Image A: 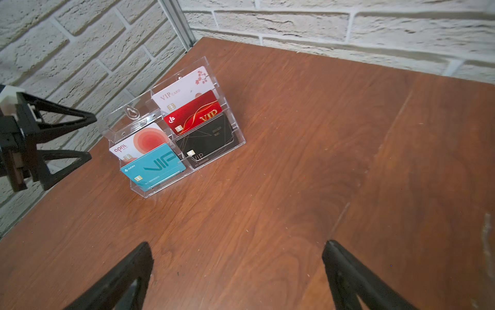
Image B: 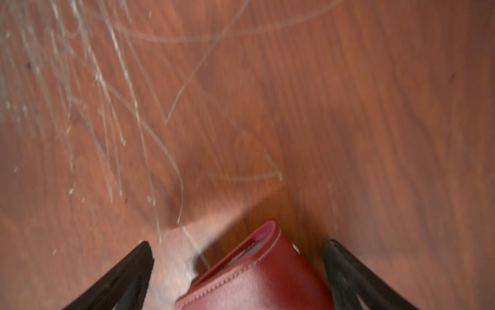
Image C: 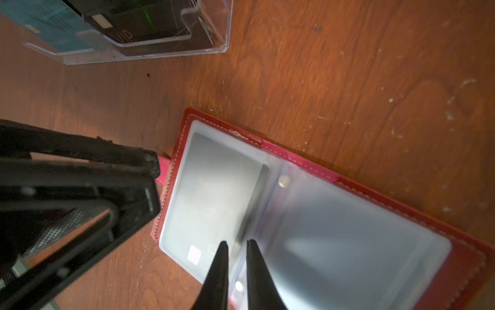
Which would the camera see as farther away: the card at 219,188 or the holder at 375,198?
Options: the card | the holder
the card

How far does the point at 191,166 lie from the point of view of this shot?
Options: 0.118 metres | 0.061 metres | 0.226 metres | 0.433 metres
0.118 metres

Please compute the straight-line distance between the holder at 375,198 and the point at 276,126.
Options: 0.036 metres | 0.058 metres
0.058 metres

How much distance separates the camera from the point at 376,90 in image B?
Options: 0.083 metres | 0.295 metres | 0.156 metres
0.083 metres

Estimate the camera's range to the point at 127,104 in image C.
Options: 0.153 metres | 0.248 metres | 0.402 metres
0.153 metres

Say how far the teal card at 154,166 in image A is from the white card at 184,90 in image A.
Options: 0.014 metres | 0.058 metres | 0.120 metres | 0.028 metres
0.120 metres

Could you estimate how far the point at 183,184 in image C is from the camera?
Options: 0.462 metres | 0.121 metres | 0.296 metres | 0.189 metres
0.121 metres

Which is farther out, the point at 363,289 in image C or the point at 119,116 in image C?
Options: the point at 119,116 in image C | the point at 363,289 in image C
the point at 119,116 in image C

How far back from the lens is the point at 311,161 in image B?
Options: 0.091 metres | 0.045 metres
0.091 metres

